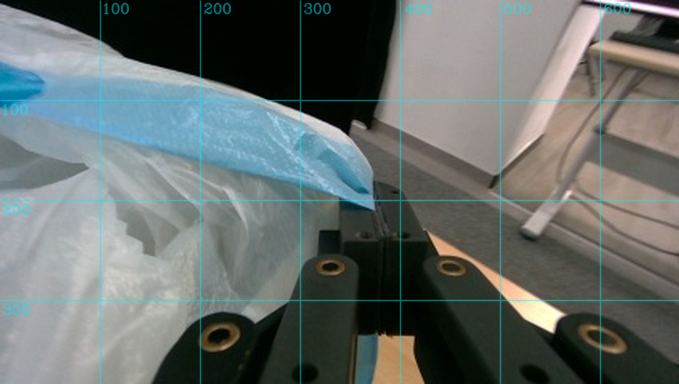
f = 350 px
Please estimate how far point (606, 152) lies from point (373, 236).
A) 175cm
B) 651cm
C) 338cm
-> A
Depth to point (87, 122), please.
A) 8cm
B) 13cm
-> B
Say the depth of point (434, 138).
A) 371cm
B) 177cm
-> B
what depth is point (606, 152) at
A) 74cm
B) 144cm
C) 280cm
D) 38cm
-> B
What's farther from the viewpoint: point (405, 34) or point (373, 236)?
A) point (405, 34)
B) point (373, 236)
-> A
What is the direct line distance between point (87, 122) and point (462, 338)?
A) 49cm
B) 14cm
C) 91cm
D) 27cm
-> B
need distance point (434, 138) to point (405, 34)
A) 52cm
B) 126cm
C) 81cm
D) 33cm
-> A
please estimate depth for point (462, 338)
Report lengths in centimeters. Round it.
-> 5cm
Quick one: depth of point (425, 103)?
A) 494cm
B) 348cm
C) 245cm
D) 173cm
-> D
